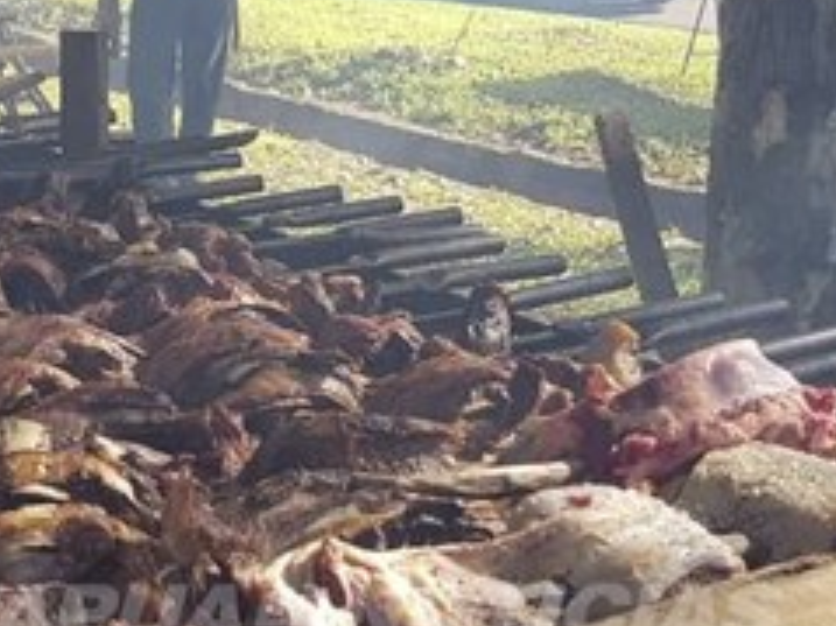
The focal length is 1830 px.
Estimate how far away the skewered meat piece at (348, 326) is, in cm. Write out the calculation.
Opposite edges: (293, 277), (408, 366)
True size ~ 34.8 cm
Size in the image = sqrt((408 - 293)**2 + (366 - 277)**2) = 145 px
Depth = focal length * true size / size in the image = 1830 * 34.8 / 145 = 439.2 cm
